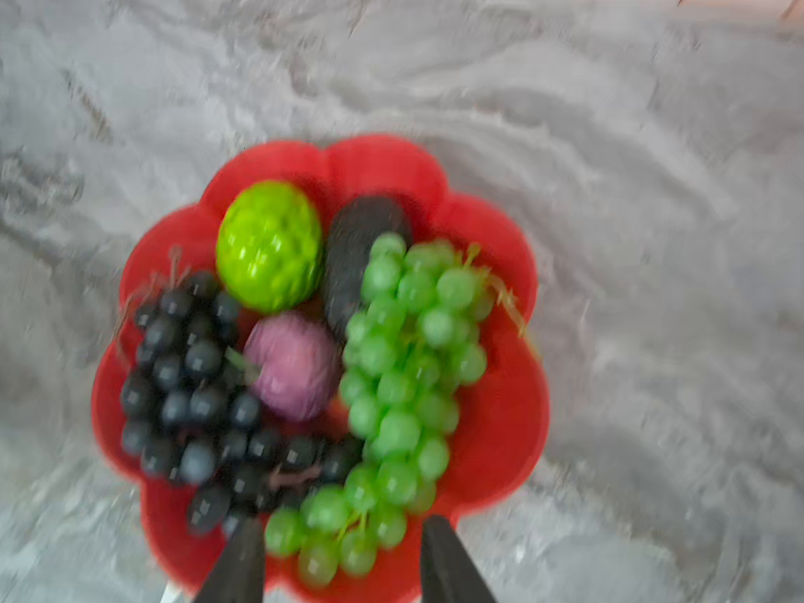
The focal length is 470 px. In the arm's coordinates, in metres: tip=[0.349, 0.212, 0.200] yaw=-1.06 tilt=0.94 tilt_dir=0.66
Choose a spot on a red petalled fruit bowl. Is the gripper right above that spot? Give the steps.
Red petalled fruit bowl: pixel (498, 441)
Spot straight below the gripper: (396, 529)
Offset right in the image ≈ 0.053 m
Offset up in the image ≈ 0.036 m
Image right, in the arm's axes = (cos(yaw), sin(yaw)) = (cos(-1.06), sin(-1.06)) = (0.489, -0.872)
Image up, in the arm's axes = (-sin(yaw), cos(yaw)) = (0.872, 0.489)
Move = offset right × image right + offset up × image up = 0.053 × (0.489, -0.872) + 0.036 × (0.872, 0.489) = (0.057, -0.029) m
Target = tip + move = (0.349, 0.212) + (0.057, -0.029) = (0.406, 0.183) m
Distance to move = √(0.057² + (-0.029)²) = 0.064 m
Lined up (within 0.02 m)? 0.064 ≥ 0.02, so no
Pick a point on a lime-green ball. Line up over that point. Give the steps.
Lime-green ball: pixel (269, 245)
Spot straight below the gripper: (396, 529)
Offset right in the image ≈ -0.059 m
Offset up in the image ≈ 0.133 m
Image right, in the arm's axes = (cos(yaw), sin(yaw)) = (cos(-1.06), sin(-1.06)) = (0.489, -0.872)
Image up, in the arm's axes = (-sin(yaw), cos(yaw)) = (0.872, 0.489)
Move = offset right × image right + offset up × image up = -0.059 × (0.489, -0.872) + 0.133 × (0.872, 0.489) = (0.087, 0.116) m
Target = tip + move = (0.349, 0.212) + (0.087, 0.116) = (0.436, 0.328) m
Distance to move = √(0.087² + 0.116²) = 0.145 m
Lined up before the move (within 0.02 m)? 0.145 ≥ 0.02, so no
